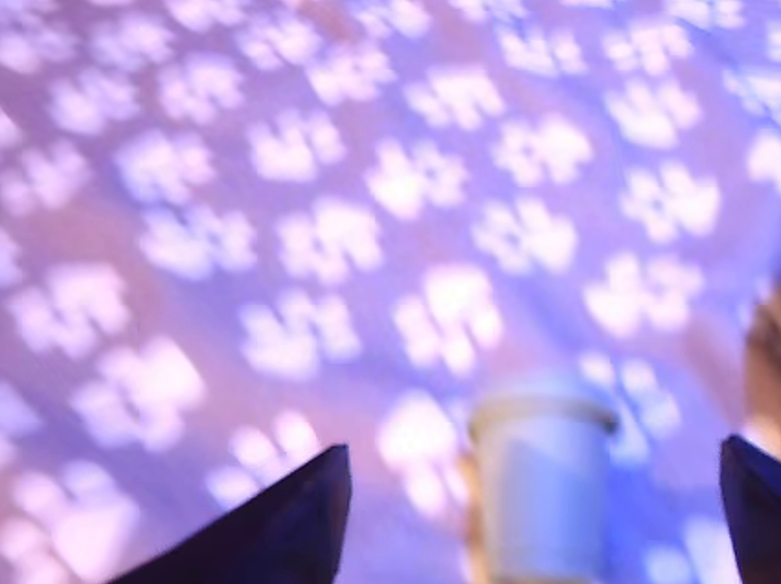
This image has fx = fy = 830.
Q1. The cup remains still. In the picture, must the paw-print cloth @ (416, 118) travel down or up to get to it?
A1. Down

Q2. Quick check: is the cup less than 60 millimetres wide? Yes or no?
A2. Yes

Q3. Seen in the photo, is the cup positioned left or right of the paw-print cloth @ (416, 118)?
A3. Right

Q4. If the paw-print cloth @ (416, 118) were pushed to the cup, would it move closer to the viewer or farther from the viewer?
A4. Closer

